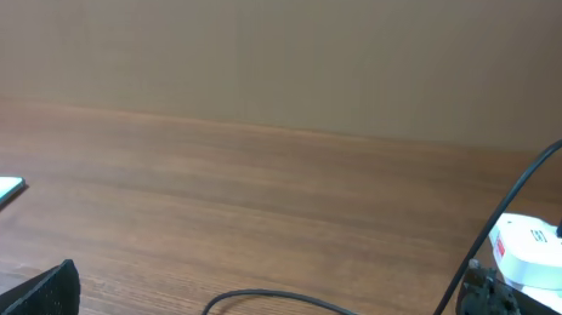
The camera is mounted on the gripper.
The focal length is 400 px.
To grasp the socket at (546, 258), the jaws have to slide right.
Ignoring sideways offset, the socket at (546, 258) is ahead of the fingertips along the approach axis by 16.0 cm.
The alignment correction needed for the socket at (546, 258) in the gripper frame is 20.8 cm right and 13.1 cm down.
